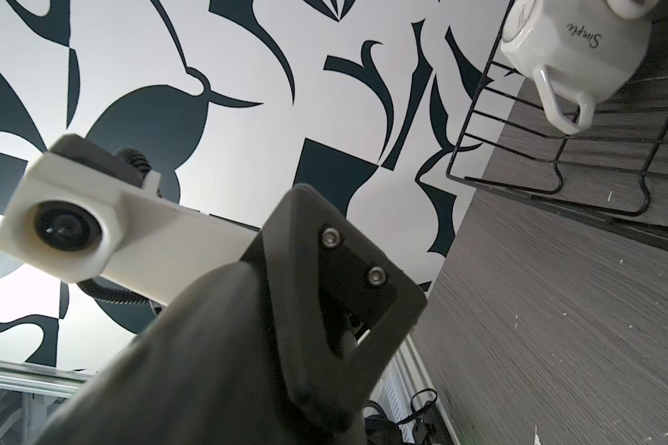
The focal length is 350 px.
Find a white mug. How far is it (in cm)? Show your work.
Pixel: (568, 44)
Opposite edges: (510, 8), (619, 86)
Apparent size = sqrt((619 - 510)**2 + (86 - 8)**2) = 134 px
Physical size ~ 12.1 cm
Distance = focal length * physical size / apparent size = 350 * 12.1 / 134 = 31.6 cm
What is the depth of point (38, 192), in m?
0.12
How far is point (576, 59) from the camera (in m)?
0.32
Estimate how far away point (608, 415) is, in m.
0.30
